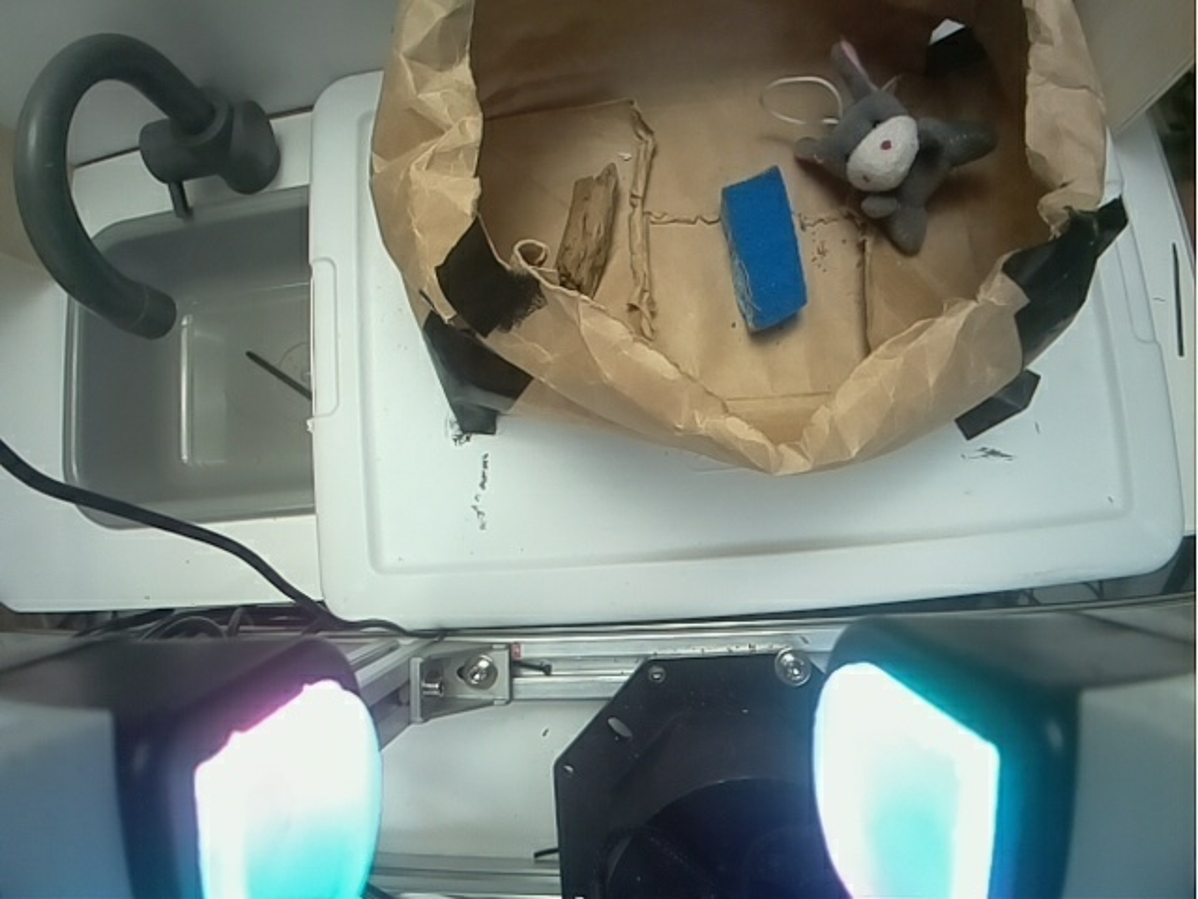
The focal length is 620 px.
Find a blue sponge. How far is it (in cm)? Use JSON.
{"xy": [762, 246], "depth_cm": 27.1}
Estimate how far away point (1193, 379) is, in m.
0.263
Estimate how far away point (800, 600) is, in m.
0.273
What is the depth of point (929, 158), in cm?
23.8
